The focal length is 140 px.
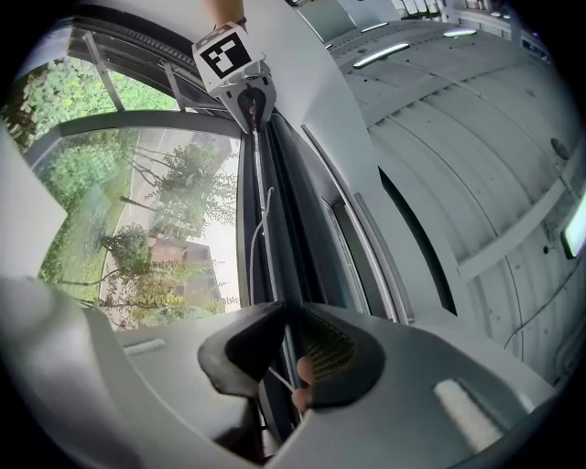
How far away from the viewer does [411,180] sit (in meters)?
0.85

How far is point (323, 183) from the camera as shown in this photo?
0.69 metres

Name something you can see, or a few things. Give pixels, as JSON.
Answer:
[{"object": "thin white cord", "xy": [267, 206]}]

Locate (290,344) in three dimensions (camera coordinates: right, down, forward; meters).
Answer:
(-0.002, 0.091, 0.099)

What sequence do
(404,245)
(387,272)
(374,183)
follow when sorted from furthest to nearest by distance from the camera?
(374,183) → (404,245) → (387,272)

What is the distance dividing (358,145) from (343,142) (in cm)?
7.5

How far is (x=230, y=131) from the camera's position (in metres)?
0.34

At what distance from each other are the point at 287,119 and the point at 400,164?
111.5 centimetres

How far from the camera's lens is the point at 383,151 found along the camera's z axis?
1051 millimetres

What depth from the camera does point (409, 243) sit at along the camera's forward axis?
0.58 m

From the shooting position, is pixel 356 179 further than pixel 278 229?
Yes

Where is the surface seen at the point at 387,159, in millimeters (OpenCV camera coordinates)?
(856, -685, 1011)

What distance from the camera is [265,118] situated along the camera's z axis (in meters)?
0.22

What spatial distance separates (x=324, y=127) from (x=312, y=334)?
578 mm

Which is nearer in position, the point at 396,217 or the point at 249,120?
the point at 249,120

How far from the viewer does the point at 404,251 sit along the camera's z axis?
1.911 ft

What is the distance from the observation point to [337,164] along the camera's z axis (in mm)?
578

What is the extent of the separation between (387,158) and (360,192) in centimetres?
65.2
